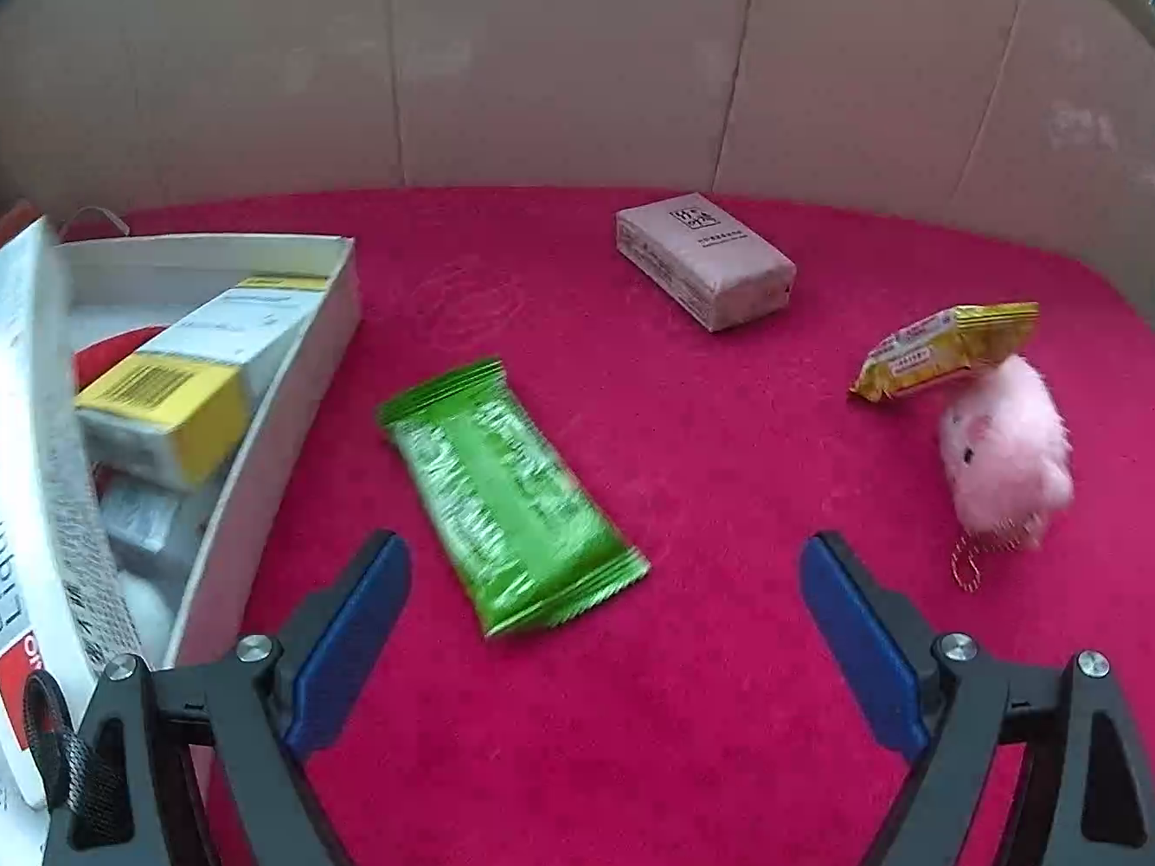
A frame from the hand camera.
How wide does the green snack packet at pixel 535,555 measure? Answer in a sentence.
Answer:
The span of the green snack packet at pixel 535,555 from edge to edge is 4.2cm.
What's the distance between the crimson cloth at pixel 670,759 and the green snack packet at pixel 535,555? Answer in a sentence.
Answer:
The real-world distance between the crimson cloth at pixel 670,759 and the green snack packet at pixel 535,555 is approximately 6.6cm.
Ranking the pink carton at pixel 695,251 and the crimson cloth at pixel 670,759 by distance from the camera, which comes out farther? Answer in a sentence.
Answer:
When the pink carton at pixel 695,251 and the crimson cloth at pixel 670,759 are compared by camera distance, the farther is the pink carton.
